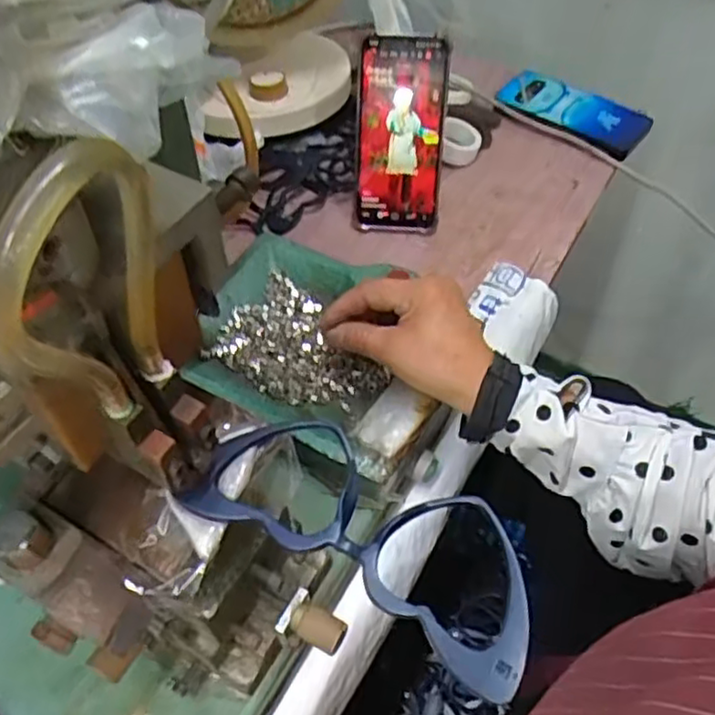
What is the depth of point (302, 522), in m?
0.258
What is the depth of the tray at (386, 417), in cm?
48.5
